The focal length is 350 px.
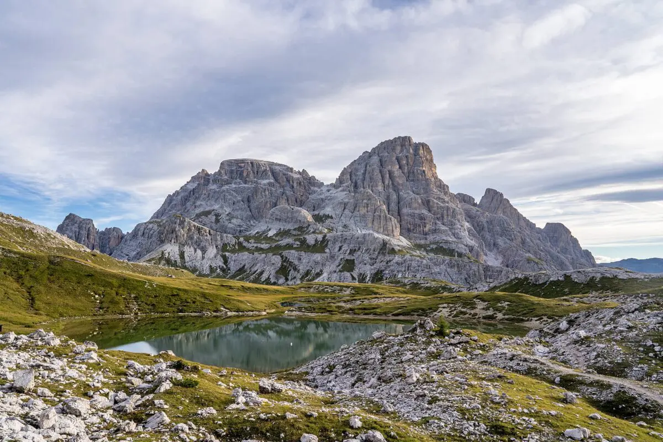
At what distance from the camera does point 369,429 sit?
18.9 m

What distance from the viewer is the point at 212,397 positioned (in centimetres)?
2253

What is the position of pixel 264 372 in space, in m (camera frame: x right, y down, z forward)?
(-11.66, 26.34, 60.59)

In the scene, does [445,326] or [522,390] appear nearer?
[522,390]

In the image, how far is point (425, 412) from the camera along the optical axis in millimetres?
23609

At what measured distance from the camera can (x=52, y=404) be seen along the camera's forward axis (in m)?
17.0

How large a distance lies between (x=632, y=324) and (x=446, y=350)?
25.3 m

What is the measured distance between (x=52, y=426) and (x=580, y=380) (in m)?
37.0

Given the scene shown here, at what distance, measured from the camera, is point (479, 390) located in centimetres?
2669

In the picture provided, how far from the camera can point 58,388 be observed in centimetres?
1925

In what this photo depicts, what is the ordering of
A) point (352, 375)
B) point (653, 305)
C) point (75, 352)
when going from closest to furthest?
point (75, 352)
point (352, 375)
point (653, 305)

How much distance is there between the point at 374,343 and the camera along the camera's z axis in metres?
50.8

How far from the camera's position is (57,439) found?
13422 millimetres

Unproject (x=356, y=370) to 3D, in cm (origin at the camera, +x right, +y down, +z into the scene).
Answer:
(313, 1904, 4444)

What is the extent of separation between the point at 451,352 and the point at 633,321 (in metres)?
26.6

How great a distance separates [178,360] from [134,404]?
15.2m

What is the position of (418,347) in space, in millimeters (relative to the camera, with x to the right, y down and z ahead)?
(10913, 15902, 43750)

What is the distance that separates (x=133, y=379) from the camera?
2353 cm

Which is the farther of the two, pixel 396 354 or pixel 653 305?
pixel 653 305

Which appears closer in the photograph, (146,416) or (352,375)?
(146,416)

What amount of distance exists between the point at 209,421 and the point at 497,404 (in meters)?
18.4

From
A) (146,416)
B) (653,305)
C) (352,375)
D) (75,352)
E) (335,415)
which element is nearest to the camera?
(146,416)

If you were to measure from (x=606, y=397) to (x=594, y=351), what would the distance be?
1638 centimetres
